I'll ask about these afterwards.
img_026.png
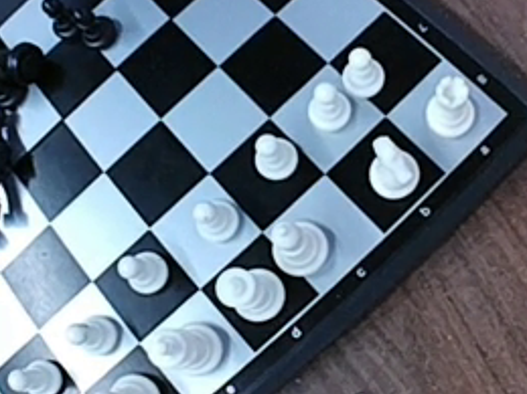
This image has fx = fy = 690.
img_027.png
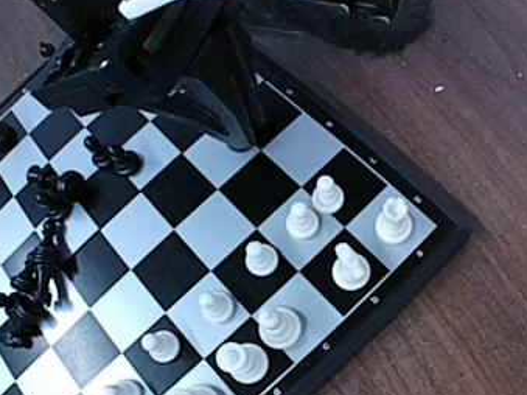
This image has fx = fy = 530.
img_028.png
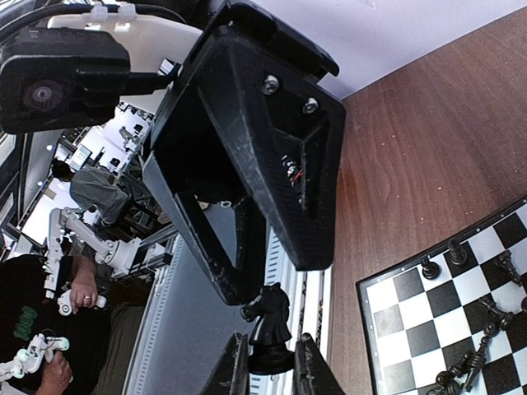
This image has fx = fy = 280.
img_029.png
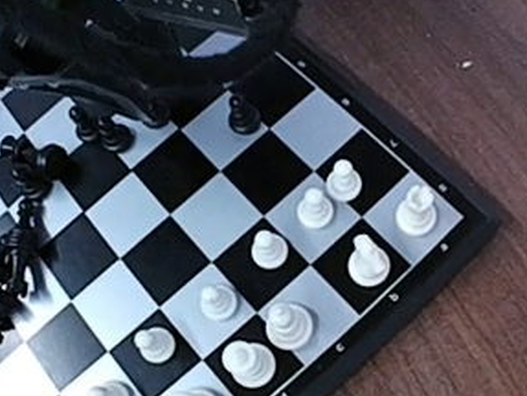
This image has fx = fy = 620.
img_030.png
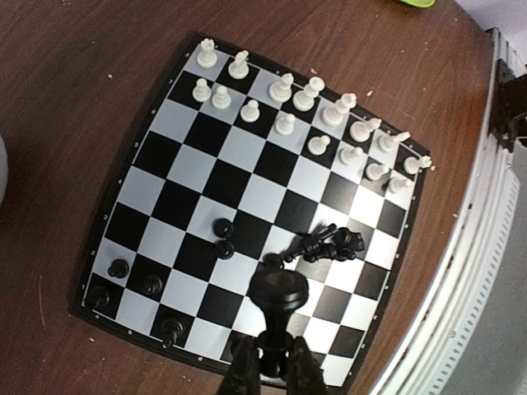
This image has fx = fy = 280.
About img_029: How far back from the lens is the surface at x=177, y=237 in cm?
28.8 centimetres
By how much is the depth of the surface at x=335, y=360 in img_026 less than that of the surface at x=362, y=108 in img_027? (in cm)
4.6 centimetres
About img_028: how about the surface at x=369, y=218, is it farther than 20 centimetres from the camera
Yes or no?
yes
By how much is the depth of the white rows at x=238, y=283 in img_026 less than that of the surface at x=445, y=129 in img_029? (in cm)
6.0 centimetres
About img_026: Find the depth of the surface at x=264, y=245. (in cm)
25.4 centimetres
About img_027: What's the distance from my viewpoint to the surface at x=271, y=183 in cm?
27.7 centimetres
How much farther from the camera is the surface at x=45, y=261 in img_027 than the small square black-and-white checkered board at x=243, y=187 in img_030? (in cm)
4.9 centimetres
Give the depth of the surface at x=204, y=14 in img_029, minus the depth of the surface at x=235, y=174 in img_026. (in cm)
-7.8 centimetres
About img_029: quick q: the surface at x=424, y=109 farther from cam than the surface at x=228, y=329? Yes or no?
yes
